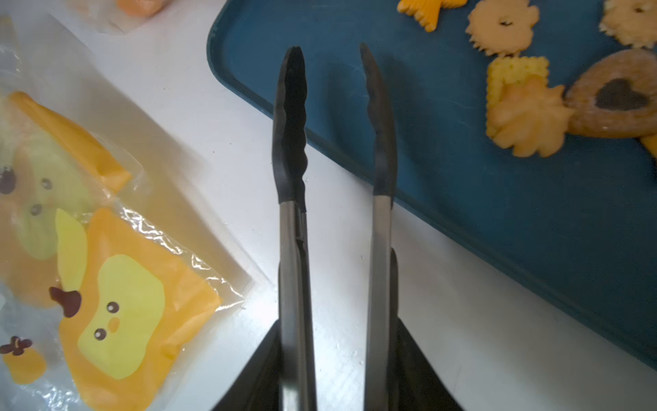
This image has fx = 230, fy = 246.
- Between the surface at (324,334) and the surface at (355,305), how far is it? (in mm) Just the number.
= 28
- Distance between the surface at (214,220) and the surface at (197,62) please
(in mm) Just the number.
= 121
- For the log: distance between the surface at (228,216) and the surface at (215,149)? (in mm) Just the number.
= 50
- Would the surface at (324,334) be more than 84 millimeters from the camera in this shot? True or false?
= True
